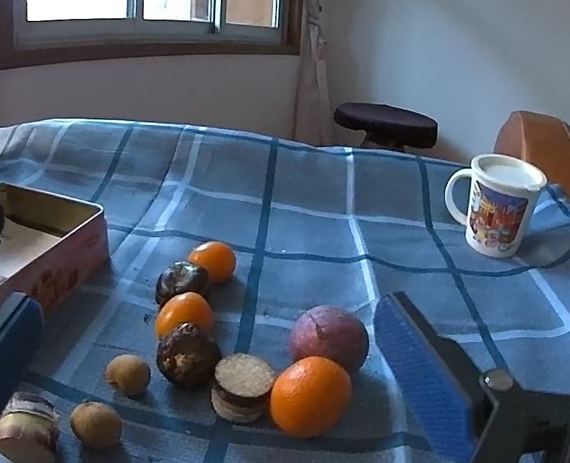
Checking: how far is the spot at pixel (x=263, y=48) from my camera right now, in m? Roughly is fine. 2.09 m
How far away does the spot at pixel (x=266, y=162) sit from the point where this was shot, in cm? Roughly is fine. 51 cm
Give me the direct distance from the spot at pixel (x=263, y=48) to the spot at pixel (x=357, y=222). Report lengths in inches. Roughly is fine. 76 in
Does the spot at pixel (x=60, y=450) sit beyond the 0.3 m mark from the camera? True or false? False
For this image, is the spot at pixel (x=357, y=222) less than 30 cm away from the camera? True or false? False
